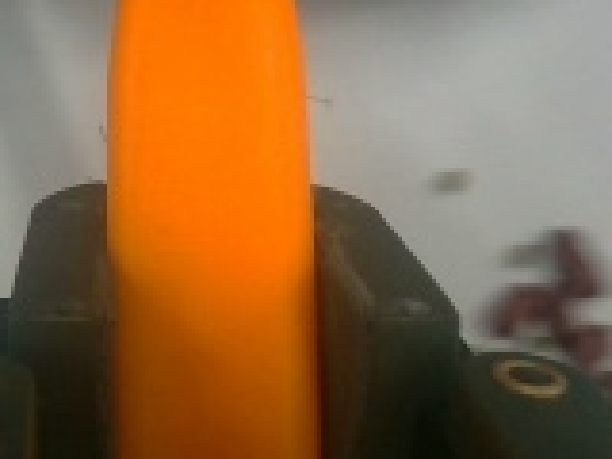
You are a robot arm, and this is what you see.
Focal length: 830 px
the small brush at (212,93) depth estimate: 0.078 m
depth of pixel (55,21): 0.210 m
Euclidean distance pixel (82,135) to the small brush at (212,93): 0.131 m
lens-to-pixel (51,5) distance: 0.211 m
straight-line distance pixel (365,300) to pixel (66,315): 0.027 m
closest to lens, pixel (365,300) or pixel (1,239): pixel (365,300)
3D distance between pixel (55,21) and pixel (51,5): 0.005 m
